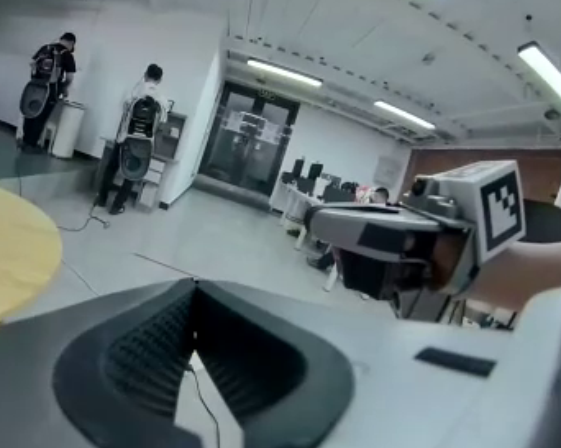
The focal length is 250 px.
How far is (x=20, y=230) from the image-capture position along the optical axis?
35.5 cm

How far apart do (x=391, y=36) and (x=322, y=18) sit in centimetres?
85.8

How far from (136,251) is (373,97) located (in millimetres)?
4410

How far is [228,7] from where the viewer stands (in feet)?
7.959

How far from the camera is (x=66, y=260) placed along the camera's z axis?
49.96 inches

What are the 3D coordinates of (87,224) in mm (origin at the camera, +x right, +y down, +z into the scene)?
(-1683, 90, 1798)

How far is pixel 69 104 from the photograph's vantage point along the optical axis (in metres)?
2.027

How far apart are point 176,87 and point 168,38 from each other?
75.6 cm

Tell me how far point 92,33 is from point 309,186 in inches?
163.58

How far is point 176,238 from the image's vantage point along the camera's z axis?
2.467 m

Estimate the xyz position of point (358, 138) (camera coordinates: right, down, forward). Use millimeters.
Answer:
(1816, -1809, 5545)

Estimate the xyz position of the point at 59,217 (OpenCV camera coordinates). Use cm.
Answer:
(-186.7, 5.4, 161.2)

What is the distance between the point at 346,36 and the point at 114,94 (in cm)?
329.1

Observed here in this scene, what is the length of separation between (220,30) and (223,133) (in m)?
2.446

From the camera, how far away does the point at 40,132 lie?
6.334 feet

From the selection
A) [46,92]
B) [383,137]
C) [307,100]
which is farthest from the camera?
[383,137]

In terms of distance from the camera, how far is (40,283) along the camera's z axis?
0.295m

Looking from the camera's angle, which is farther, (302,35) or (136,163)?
(302,35)

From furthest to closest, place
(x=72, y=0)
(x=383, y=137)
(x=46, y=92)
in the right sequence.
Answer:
(x=383, y=137) → (x=72, y=0) → (x=46, y=92)

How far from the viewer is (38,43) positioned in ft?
6.161

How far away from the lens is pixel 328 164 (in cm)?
554.0

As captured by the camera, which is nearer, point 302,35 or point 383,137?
point 302,35

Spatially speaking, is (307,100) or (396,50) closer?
(396,50)
